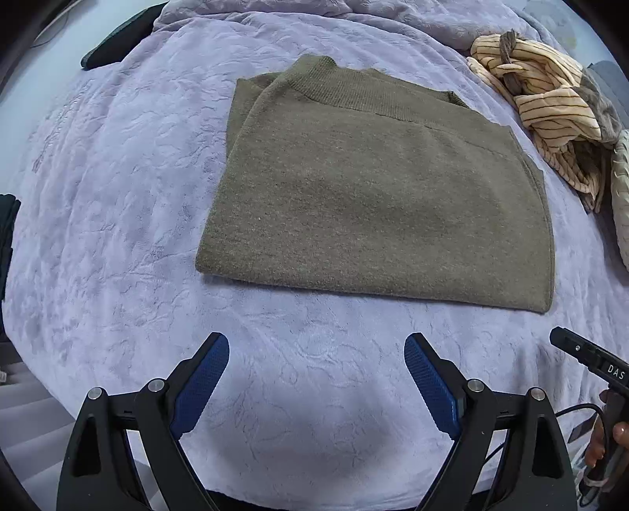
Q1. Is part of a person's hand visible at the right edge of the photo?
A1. Yes, some fingers are visible.

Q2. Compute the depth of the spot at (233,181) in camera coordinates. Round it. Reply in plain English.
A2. The camera is separated from the spot at (233,181) by 19 centimeters.

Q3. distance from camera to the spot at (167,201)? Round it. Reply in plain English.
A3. The camera depth at the spot at (167,201) is 18 centimeters.

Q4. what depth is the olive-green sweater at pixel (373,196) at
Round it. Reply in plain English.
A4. The olive-green sweater at pixel (373,196) is at a depth of 20 centimeters.

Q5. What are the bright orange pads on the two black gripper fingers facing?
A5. The pads are blue, not orange; they face each other.

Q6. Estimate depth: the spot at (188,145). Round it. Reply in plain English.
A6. The spot at (188,145) lies at roughly 20 centimeters from the camera.

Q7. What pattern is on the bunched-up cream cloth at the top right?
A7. Thin dark stripes

